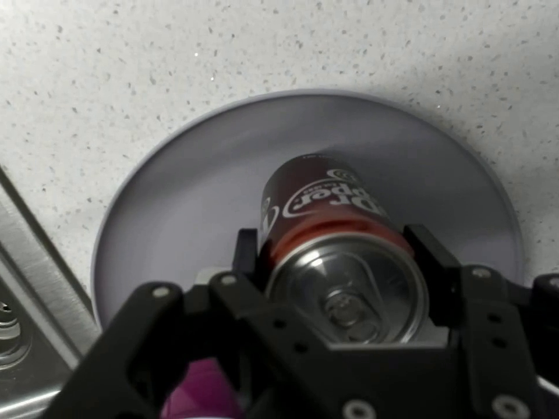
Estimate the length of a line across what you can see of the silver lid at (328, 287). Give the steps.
Physical size: about 5.2 cm
Opposite edges: (268, 286), (426, 289)
Size in pixels = sqrt((426 - 268)^2 + (289 - 286)^2) = 158 px
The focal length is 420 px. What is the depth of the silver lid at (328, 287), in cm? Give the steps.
Distance from the camera = focal length * physical size / size in pixels = 420 * 5.2 / 158 = 13.8 cm
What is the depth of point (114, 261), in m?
0.262
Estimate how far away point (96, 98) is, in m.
0.235
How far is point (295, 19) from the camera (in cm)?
21.8
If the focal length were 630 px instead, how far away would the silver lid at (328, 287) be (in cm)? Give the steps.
Distance from the camera = focal length * physical size / size in pixels = 630 * 5.2 / 158 = 20.7 cm
